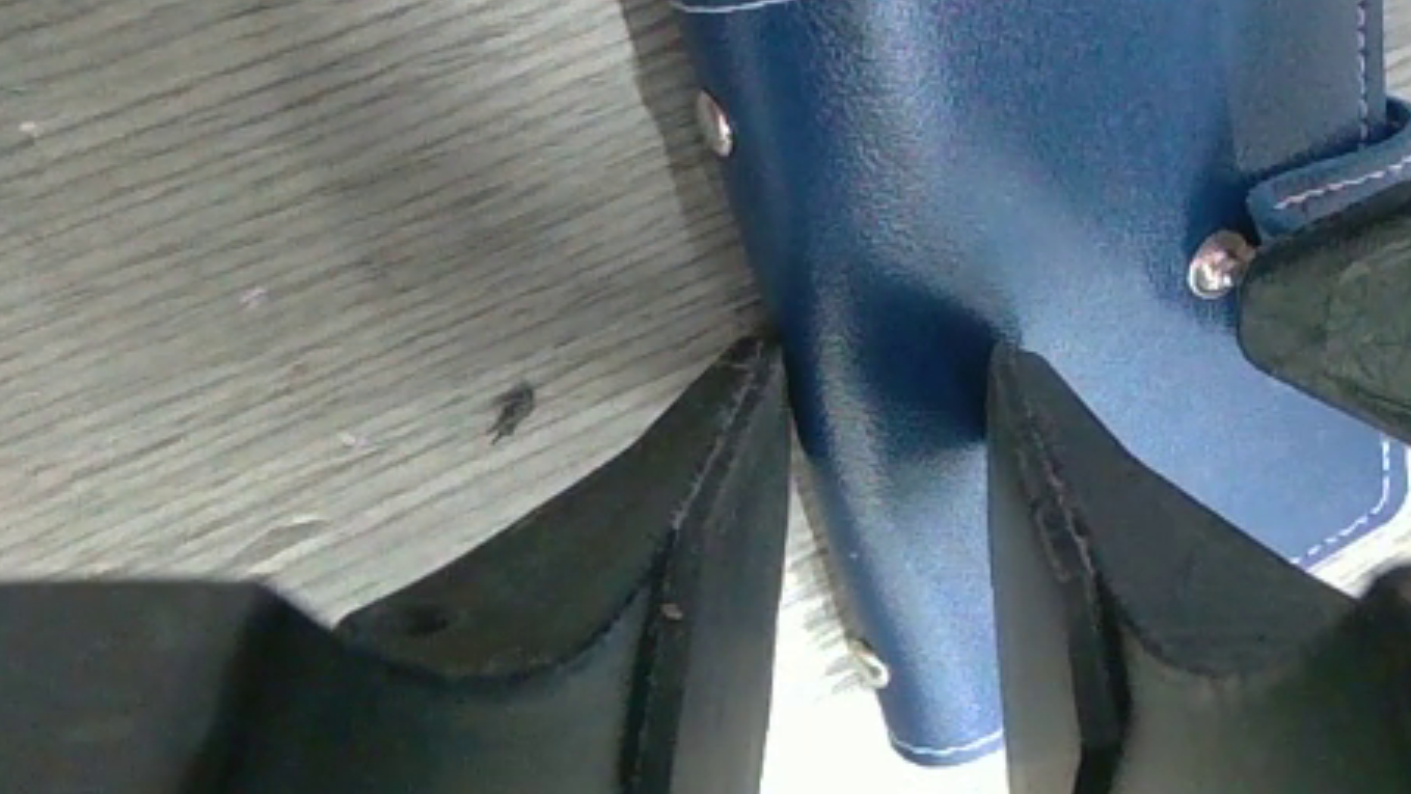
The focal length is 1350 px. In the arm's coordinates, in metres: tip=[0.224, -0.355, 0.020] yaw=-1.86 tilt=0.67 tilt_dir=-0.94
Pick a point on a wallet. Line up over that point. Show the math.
Wallet: pixel (1035, 51)
Spot straight below the gripper: (874, 377)
Gap right in the image ≈ 0.014 m
Gap up in the image ≈ 0.038 m
Image right, in the arm's axes = (cos(yaw), sin(yaw)) = (cos(-1.86), sin(-1.86)) = (-0.285, -0.958)
Image up, in the arm's axes = (-sin(yaw), cos(yaw)) = (0.958, -0.285)
Move = gap right × image right + gap up × image up = 0.014 × (-0.285, -0.958) + 0.038 × (0.958, -0.285) = (0.032, -0.024) m
New position = tip + move = (0.224, -0.355) + (0.032, -0.024) = (0.256, -0.379) m
Length of the move = √(0.032² + (-0.024)²) = 0.040 m
Lined up already (within 0.02 m)? 0.040 ≥ 0.02, so no
